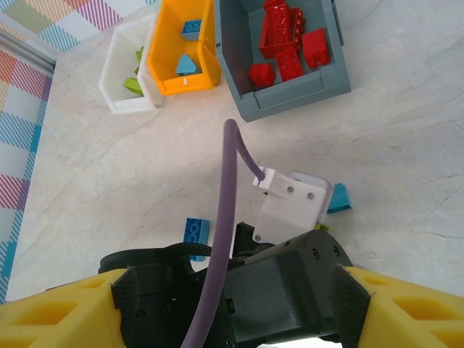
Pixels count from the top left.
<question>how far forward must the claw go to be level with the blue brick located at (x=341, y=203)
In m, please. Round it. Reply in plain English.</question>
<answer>In the pointing direction, the distance still to close between the jaws and the blue brick located at (x=341, y=203) is 0.22 metres.</answer>
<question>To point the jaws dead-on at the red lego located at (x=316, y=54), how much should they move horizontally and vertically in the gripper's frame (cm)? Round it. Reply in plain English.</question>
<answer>Aligning the claw with the red lego located at (x=316, y=54) in the gripper frame takes 12 centimetres to the right and 5 centimetres up.</answer>
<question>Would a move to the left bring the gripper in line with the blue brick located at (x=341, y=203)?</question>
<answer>Nope</answer>
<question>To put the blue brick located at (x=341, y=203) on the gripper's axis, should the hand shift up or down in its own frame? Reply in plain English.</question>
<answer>In the end effector's frame, the vertical direction toward the blue brick located at (x=341, y=203) is down.</answer>
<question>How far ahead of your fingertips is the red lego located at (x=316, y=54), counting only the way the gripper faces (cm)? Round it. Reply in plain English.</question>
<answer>The gripper's remaining advance to be level with the red lego located at (x=316, y=54) is 37 centimetres.</answer>
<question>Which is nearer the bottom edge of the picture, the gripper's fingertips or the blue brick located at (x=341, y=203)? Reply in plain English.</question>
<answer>The gripper's fingertips are nearer the bottom of the picture than the blue brick located at (x=341, y=203).</answer>
